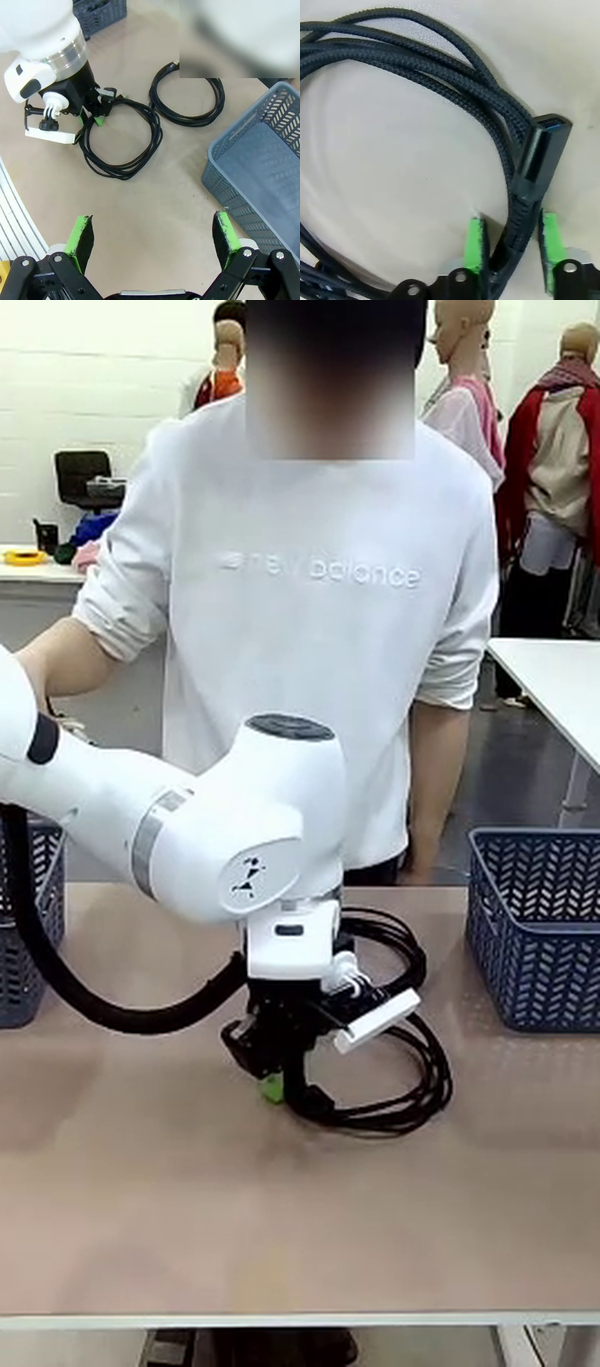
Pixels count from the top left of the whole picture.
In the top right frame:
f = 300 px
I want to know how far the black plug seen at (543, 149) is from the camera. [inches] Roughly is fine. 4
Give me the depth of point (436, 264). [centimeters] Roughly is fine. 17
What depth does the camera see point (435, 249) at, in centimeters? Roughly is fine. 16
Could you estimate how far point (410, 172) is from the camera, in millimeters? 150
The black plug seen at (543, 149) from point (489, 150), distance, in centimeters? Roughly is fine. 4
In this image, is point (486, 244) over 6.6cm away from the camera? yes
